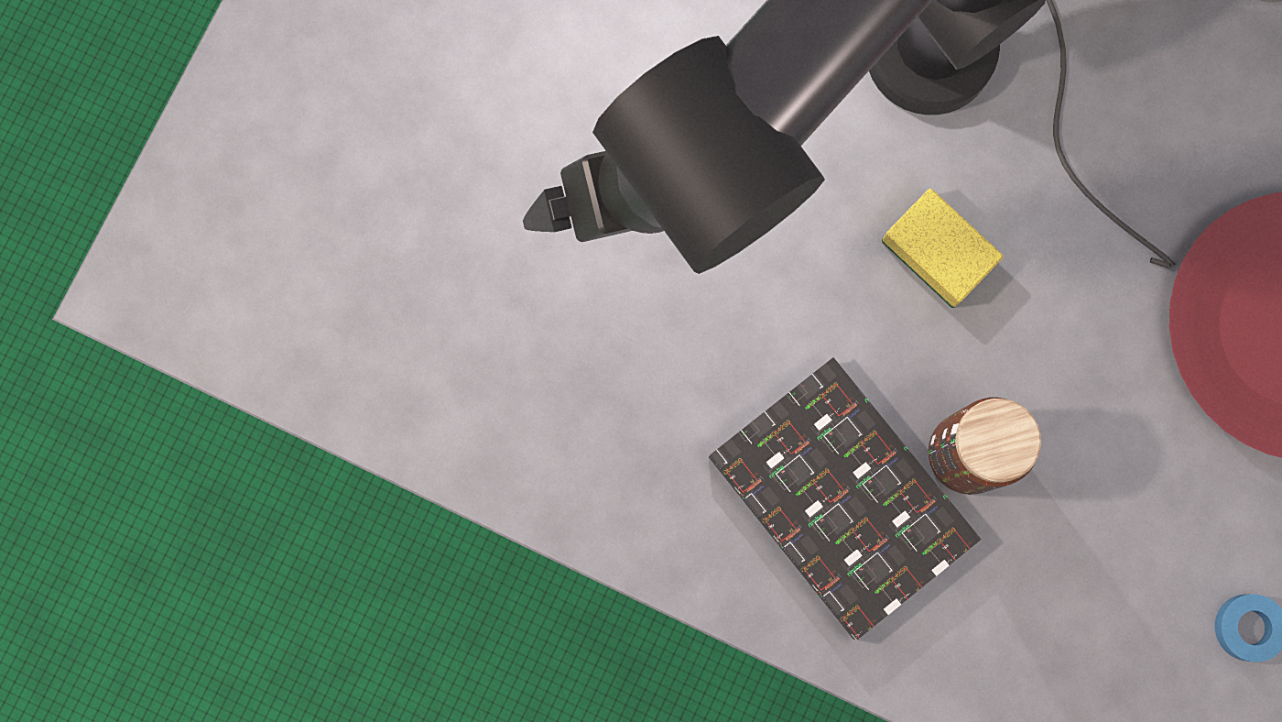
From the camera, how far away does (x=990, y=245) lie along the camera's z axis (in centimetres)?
161.3

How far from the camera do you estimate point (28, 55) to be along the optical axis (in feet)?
8.56

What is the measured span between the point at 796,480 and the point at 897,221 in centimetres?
26.4

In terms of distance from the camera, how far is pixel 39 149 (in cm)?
259.0

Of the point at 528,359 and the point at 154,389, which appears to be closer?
the point at 528,359

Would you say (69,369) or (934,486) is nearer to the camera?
(934,486)

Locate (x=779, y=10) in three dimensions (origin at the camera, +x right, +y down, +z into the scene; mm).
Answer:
(81, -204, 997)

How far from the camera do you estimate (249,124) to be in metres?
1.67

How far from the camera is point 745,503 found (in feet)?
5.29

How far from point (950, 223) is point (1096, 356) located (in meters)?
0.19

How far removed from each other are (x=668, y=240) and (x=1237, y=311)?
550 millimetres

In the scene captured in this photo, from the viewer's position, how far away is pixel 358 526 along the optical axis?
2.51m

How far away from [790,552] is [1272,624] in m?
0.45

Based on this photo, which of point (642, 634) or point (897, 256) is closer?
point (897, 256)

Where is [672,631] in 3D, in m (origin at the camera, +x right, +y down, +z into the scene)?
(0.046, 0.395, 2.495)

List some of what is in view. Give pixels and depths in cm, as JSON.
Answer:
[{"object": "jar", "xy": [984, 446], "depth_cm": 148.4}]

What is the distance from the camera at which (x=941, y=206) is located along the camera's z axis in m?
1.62

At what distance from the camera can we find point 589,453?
162.3 cm
